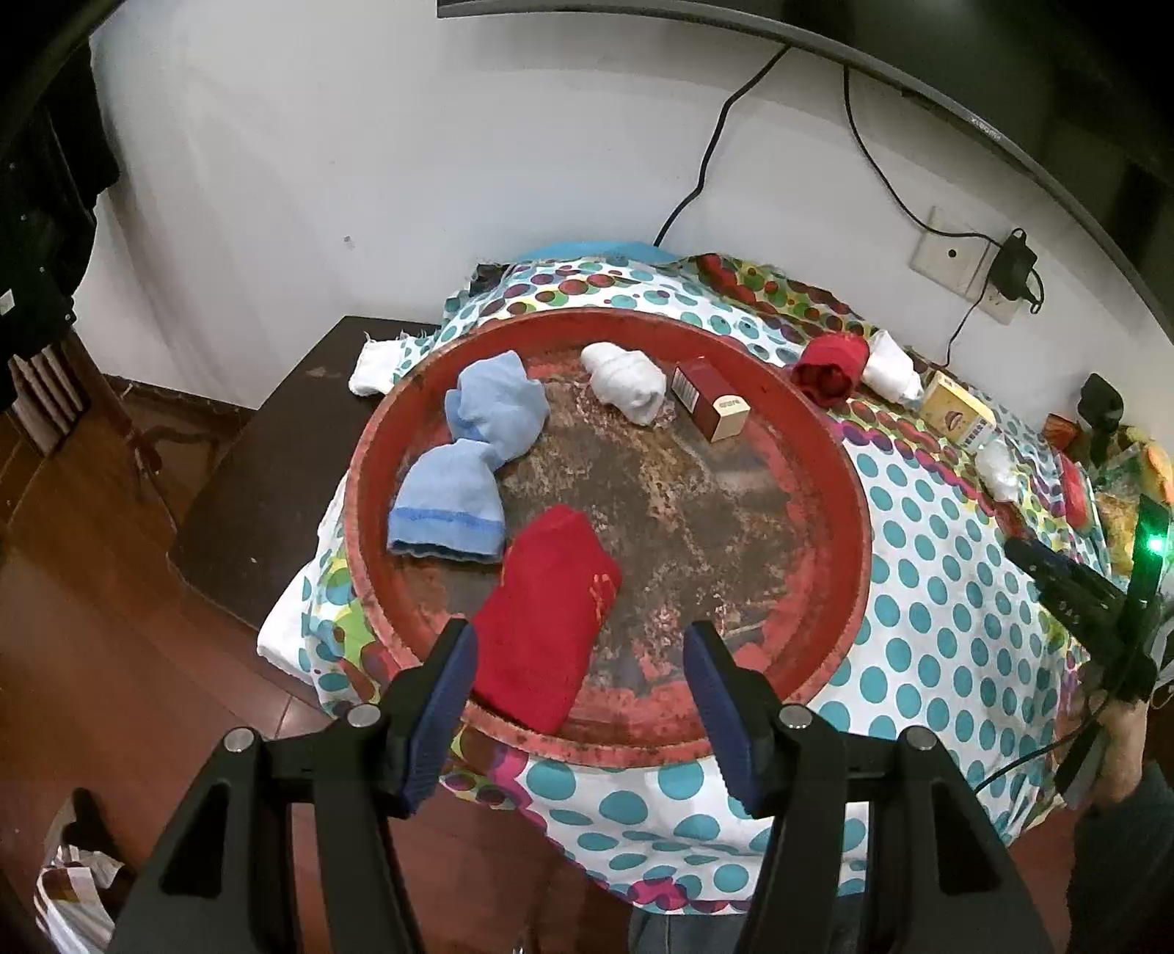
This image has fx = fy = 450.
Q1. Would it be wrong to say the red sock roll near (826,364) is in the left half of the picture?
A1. yes

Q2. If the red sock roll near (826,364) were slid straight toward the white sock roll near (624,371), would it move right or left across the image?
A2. left

